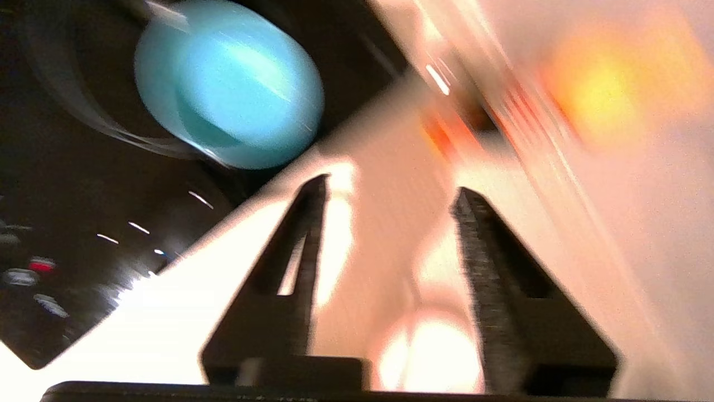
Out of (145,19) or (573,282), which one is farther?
(573,282)

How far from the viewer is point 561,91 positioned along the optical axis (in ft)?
1.321

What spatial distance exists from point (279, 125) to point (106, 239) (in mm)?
183

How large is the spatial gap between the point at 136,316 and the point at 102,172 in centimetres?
13.0

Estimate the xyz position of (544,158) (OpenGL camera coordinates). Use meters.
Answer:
(0.222, 0.055, -0.434)

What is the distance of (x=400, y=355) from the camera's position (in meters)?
0.404

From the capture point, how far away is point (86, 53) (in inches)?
12.30

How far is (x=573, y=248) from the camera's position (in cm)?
46.8

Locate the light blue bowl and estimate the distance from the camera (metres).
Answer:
(228,84), 0.339 metres

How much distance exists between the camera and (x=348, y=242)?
0.385m

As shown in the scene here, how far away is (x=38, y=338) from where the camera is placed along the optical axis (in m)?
0.300

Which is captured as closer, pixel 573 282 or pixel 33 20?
pixel 33 20

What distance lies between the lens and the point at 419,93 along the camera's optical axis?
1.361ft

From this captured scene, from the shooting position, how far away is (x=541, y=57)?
0.405 m

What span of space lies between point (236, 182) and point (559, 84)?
1.184ft

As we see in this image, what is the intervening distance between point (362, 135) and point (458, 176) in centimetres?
12.4

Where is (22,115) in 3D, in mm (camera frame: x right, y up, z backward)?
(-277, 73, -300)
